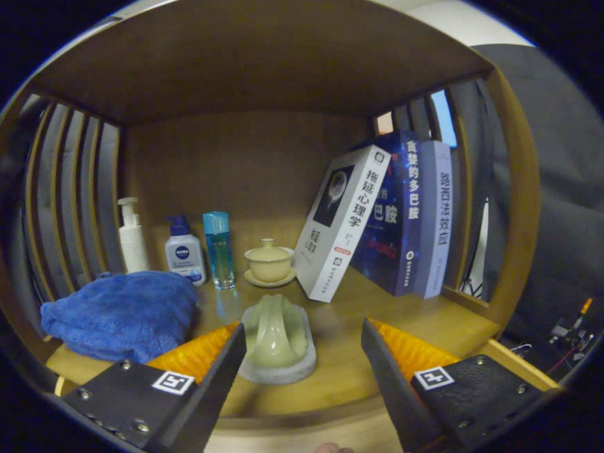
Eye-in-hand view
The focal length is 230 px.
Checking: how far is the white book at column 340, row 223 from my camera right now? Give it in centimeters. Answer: about 28.2 centimetres
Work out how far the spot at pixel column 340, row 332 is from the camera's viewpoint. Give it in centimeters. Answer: about 22.3 centimetres
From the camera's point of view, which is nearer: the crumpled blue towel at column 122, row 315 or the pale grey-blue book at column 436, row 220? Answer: the crumpled blue towel
